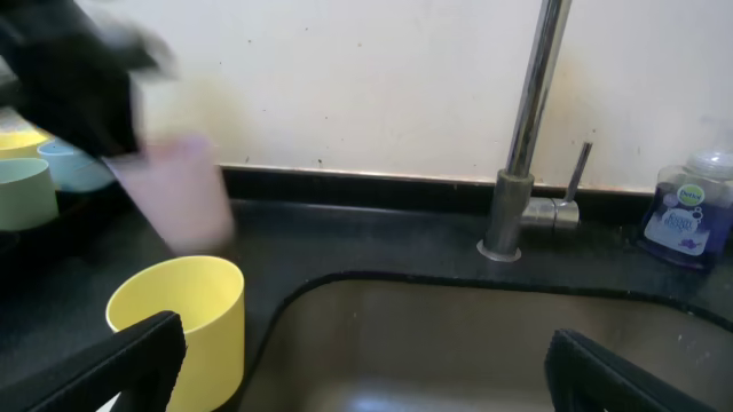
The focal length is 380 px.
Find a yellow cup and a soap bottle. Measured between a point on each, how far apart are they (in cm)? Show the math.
Yellow cup: pixel (191, 285), depth ≈ 26.1 cm
Soap bottle: pixel (688, 219), depth ≈ 42.3 cm
Offset in the image plane ≈ 49.1 cm
Depth offset = 42.3 − 26.1 = 16.2 cm
Total distance = √(offset in the image plane² + depth offset²) = √(49.1² + 16.2²) = 51.7 cm
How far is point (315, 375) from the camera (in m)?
0.301
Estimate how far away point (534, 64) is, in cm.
34.9
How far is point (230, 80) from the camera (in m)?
0.463
